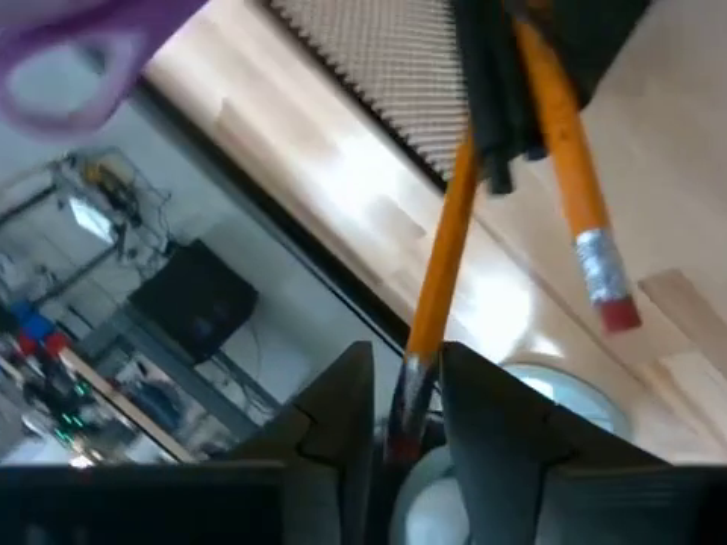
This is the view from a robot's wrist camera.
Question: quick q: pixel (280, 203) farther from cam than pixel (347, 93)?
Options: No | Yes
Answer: Yes

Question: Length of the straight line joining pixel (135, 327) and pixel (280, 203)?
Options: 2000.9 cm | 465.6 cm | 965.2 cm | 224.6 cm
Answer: 224.6 cm

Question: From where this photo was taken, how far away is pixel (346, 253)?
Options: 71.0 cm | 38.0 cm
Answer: 38.0 cm

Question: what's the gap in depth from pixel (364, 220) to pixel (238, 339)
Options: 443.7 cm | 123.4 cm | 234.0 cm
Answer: 234.0 cm

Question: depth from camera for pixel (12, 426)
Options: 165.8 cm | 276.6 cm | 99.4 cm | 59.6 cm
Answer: 276.6 cm

